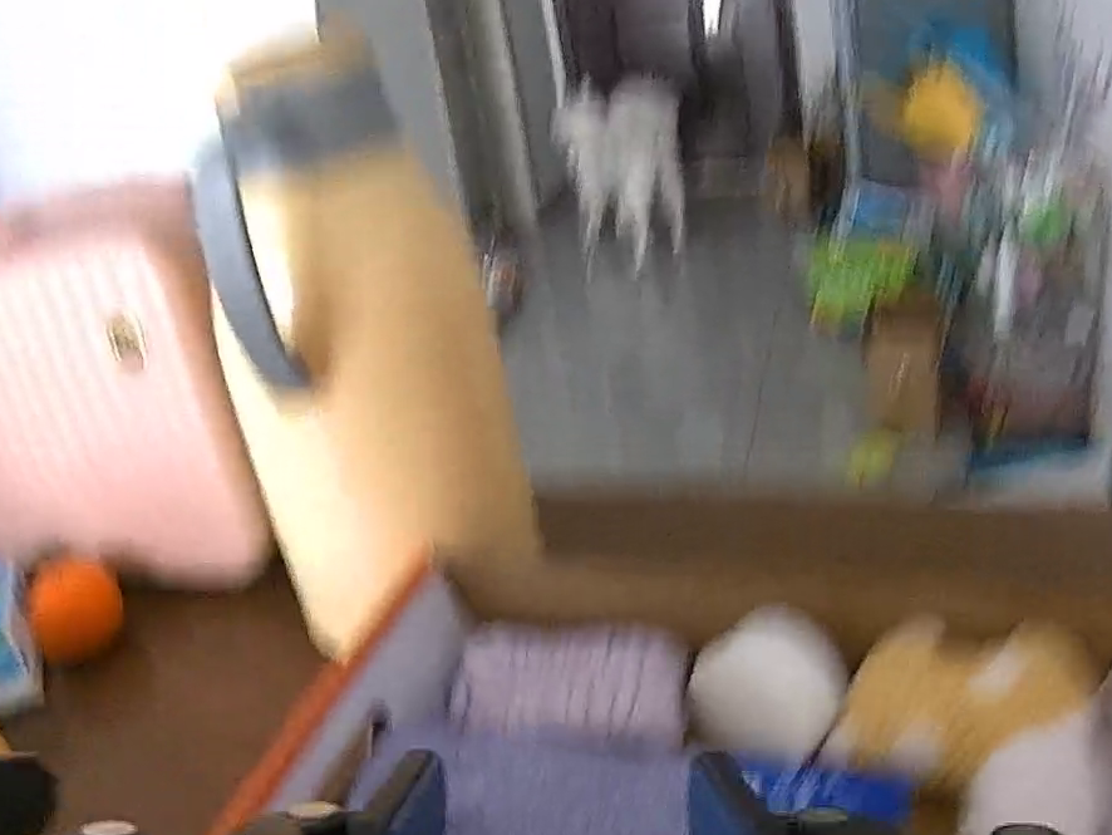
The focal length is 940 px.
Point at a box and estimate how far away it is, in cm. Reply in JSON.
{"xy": [904, 339], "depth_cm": 190.6}
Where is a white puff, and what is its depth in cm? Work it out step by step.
Pixel: (771, 679)
Edge pixels: (694, 665), (844, 699)
Apparent span = sqrt((844 - 694)**2 + (699 - 665)**2) = 154 px
True span ~ 6.2 cm
Distance from the camera = focal length * true span / apparent span = 940 * 6.2 / 154 = 37.8 cm
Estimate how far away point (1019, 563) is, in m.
0.470
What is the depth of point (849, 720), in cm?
35.6
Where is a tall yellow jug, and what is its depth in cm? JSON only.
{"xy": [360, 357], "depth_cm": 39.3}
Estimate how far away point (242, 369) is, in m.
0.409
